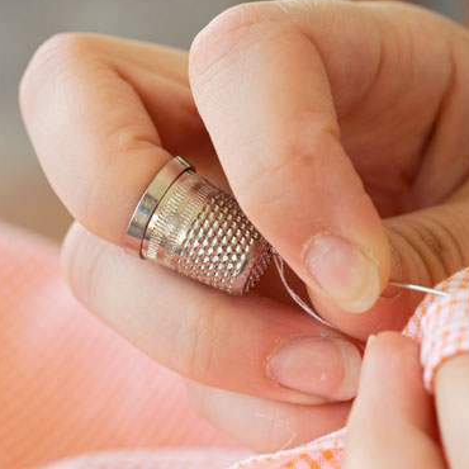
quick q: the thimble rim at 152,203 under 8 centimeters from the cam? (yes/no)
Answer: No.
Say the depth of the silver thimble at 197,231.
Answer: 19.3 centimeters.
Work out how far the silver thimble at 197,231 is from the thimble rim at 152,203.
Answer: 0.9 centimeters.
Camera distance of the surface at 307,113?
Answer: 17.8 centimeters.
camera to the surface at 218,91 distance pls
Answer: 18.5 centimeters.
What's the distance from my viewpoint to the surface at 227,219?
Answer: 19.4 centimeters.
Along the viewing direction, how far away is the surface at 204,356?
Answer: 21.5 centimeters.
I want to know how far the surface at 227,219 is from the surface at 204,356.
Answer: 3.3 centimeters.
